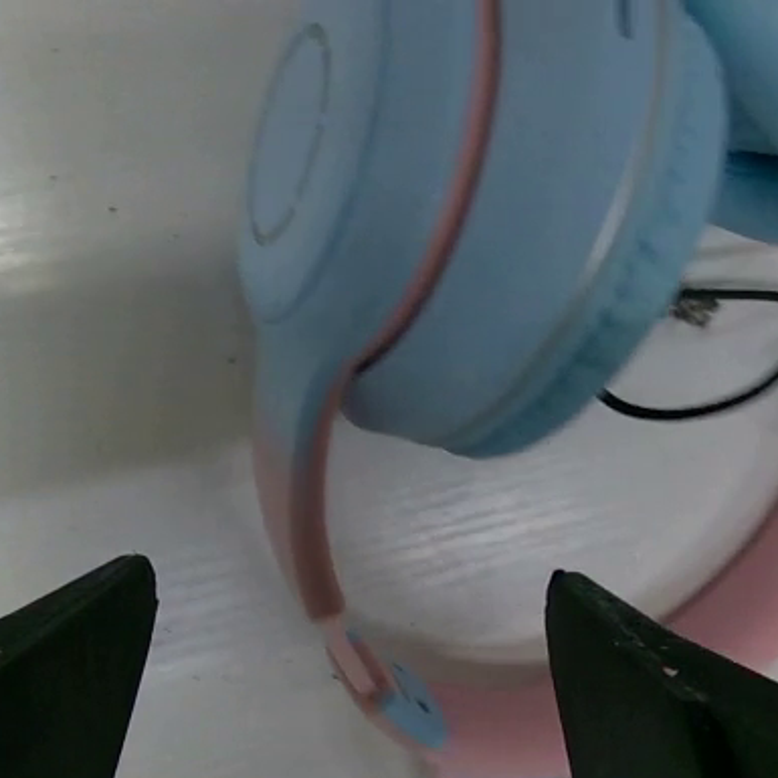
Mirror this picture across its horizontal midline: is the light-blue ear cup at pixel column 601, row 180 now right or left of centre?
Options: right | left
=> right
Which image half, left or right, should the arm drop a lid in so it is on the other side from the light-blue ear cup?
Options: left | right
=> left
